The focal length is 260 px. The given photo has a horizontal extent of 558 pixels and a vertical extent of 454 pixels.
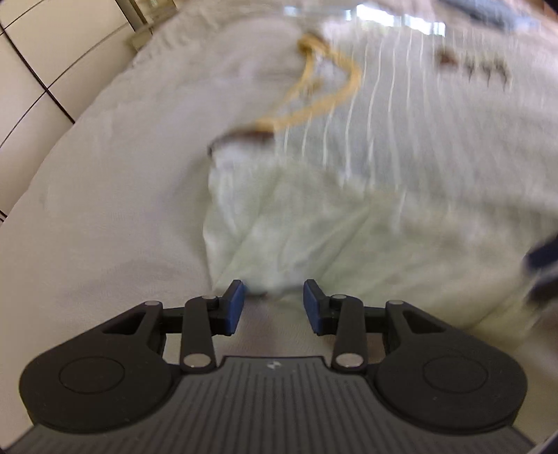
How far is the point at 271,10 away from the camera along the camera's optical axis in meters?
0.484

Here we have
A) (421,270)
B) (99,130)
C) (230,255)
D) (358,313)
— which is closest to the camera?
(358,313)

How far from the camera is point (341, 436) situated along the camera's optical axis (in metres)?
0.036

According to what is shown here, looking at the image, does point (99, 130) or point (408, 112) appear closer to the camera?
point (408, 112)

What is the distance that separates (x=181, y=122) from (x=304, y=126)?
0.624 ft

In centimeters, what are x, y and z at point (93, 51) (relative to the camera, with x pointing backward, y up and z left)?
(-118.8, 120.4, 126.7)

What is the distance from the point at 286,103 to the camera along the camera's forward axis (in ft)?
0.900

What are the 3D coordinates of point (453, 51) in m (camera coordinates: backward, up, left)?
(-0.250, 0.252, -0.265)

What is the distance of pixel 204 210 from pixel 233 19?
62.1 cm

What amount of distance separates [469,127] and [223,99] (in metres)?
0.306

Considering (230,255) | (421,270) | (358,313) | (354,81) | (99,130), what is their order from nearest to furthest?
(358,313) < (421,270) < (230,255) < (354,81) < (99,130)

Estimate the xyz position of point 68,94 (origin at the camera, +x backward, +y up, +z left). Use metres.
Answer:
(-1.149, 0.847, 1.362)

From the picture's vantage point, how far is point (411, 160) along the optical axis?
179mm

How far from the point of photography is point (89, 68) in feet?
3.982

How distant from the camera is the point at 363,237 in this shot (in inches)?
6.34

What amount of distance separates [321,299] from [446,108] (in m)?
0.230

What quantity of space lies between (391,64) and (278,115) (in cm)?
17.0

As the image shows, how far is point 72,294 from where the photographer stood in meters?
0.217

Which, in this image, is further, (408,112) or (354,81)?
(354,81)

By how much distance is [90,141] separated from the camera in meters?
0.446

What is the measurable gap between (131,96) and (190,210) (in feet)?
1.615

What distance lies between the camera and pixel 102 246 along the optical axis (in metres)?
0.242

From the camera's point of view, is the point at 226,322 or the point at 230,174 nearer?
the point at 226,322
